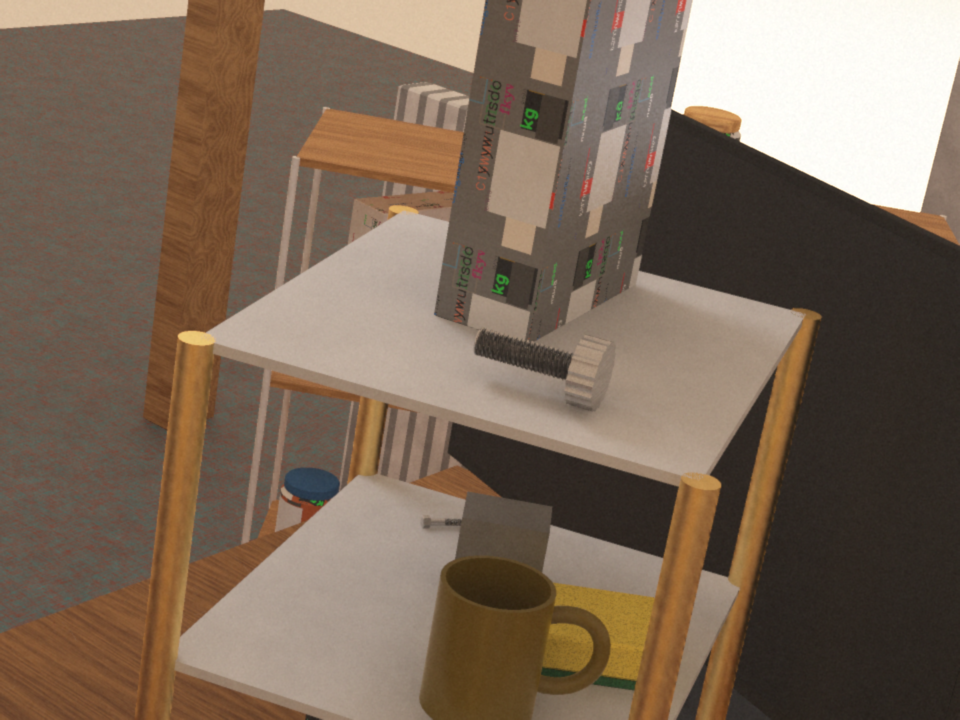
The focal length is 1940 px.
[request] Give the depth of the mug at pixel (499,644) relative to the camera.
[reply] Roughly 1.05 m from the viewpoint.
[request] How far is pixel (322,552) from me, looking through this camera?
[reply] It's roughly 1.25 m from the lens.
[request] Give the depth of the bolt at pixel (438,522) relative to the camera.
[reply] Roughly 1.30 m from the viewpoint.
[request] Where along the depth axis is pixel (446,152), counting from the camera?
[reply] About 2.44 m.
